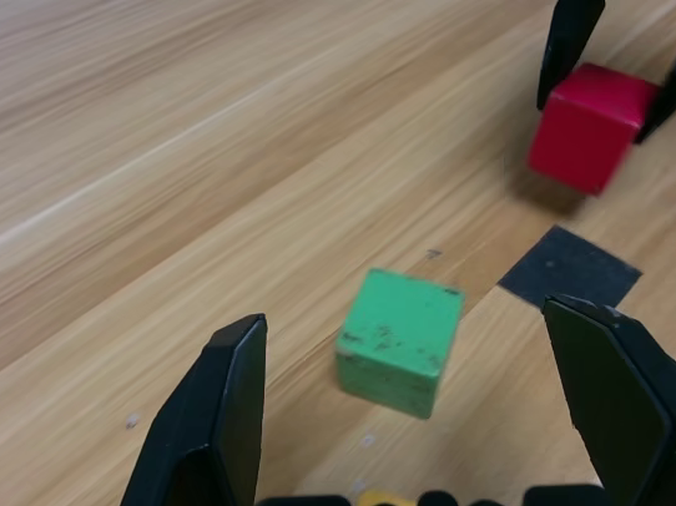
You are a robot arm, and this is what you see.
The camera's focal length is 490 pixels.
From this photo, how wide is the red block seen at (x=593, y=115)? roughly 3.9cm
Would the green block seen at (x=399, y=329) go between two walls 6cm apart? Answer yes or no. yes
what is distance of the green block seen at (x=399, y=329) to the camera roughly 17.4cm
